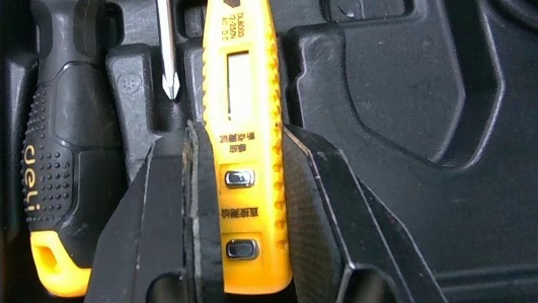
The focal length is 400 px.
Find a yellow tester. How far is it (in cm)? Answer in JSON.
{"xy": [231, 72], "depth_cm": 9.5}
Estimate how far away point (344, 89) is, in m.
0.11
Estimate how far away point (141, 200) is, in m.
0.07
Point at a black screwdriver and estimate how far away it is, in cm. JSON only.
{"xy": [67, 173], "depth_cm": 9.5}
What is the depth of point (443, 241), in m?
0.10
